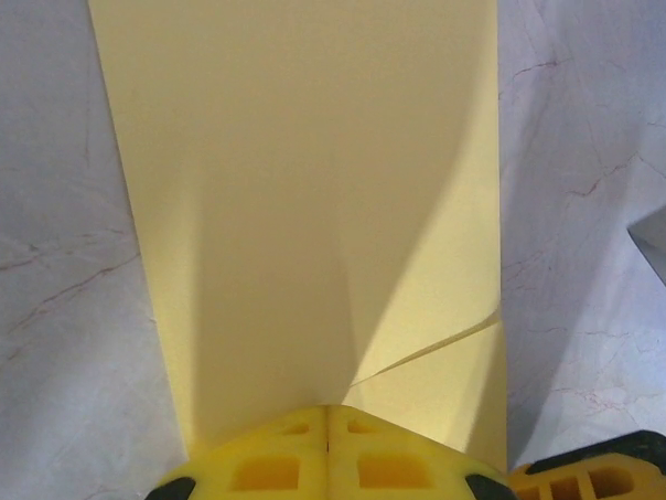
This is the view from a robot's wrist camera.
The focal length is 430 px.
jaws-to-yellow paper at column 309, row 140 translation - Left 0 cm, up 6 cm, forward 2 cm.
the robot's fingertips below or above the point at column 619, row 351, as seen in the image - Below.
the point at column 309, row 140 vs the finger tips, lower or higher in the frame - Higher.
